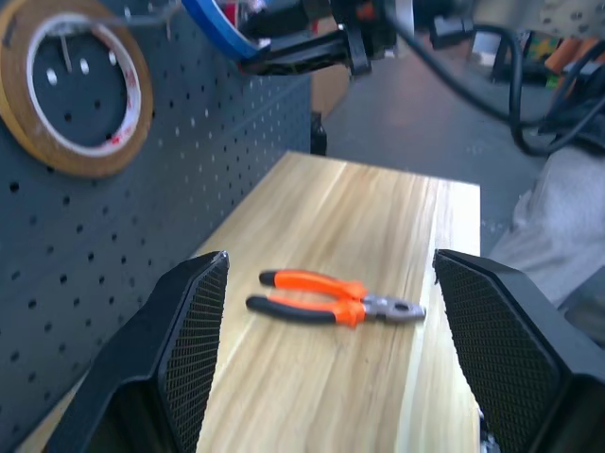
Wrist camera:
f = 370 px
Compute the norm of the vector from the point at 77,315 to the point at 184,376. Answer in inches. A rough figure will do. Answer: 10 in
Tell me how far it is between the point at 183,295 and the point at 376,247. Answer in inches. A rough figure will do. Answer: 14 in
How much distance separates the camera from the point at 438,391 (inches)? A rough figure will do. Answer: 11 in
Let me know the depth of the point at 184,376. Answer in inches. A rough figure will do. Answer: 3 in
